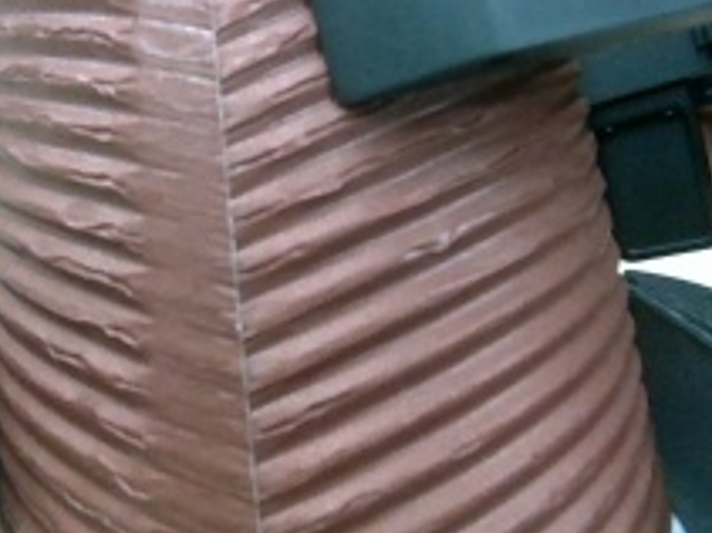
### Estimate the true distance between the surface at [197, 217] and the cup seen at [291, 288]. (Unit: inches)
about 0.4 in

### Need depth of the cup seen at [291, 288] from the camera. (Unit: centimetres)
about 5.6 cm

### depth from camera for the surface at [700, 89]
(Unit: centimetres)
about 13.6 cm

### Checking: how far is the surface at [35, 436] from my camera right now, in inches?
about 2.6 in

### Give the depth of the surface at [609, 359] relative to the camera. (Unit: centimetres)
about 7.4 cm

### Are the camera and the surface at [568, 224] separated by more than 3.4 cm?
yes

